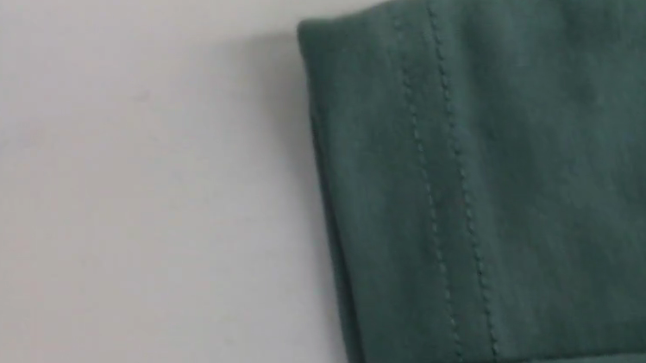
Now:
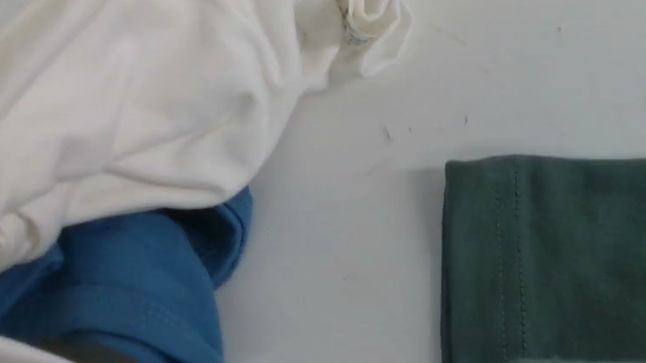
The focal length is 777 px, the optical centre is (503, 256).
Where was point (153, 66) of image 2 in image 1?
out of view
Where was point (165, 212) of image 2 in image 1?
out of view
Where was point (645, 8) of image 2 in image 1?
out of view
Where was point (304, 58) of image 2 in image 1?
out of view
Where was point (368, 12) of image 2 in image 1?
out of view
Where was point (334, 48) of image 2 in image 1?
out of view
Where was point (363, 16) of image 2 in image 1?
out of view
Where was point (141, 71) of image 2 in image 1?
out of view
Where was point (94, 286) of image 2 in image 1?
out of view
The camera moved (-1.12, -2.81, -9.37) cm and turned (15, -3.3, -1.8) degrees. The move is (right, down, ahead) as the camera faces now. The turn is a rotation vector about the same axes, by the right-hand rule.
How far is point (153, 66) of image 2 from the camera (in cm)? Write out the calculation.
In image 1: out of view, so can't triangulate
Depth by eye ≈ 20.7 cm
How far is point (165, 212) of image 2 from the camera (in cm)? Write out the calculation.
In image 1: out of view, so can't triangulate
Depth by eye ≈ 23.3 cm
